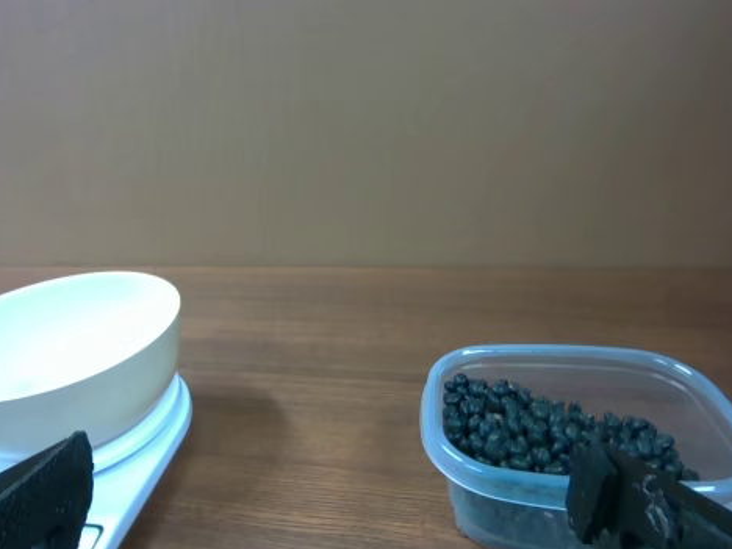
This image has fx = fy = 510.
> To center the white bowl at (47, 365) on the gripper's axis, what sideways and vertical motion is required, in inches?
9.0in left / 5.9in down
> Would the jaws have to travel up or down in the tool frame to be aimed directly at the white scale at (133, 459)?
Down
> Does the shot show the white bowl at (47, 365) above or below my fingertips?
Above
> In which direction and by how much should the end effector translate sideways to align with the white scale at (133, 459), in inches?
5.2in left
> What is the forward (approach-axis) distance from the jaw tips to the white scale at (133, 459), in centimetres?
Roughly 17.5cm
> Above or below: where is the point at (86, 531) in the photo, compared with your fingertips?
Below
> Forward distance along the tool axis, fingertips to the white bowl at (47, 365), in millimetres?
Roughly 254mm
